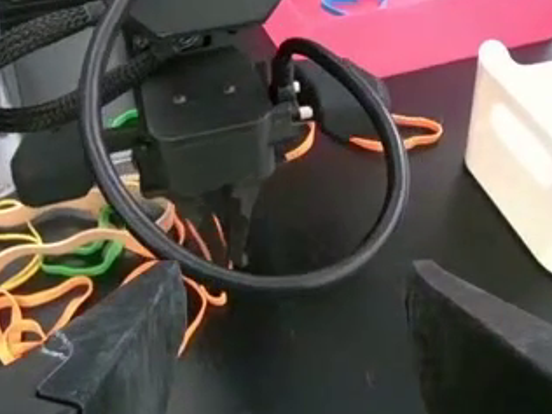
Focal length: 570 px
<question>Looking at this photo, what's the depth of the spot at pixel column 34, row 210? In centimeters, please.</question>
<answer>~35 cm.</answer>
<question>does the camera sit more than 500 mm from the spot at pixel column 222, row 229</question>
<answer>No.</answer>
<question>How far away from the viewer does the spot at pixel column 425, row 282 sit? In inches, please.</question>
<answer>~4 in.</answer>
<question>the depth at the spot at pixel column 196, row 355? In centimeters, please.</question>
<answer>~29 cm.</answer>
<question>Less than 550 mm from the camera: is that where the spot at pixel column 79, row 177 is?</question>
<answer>Yes.</answer>
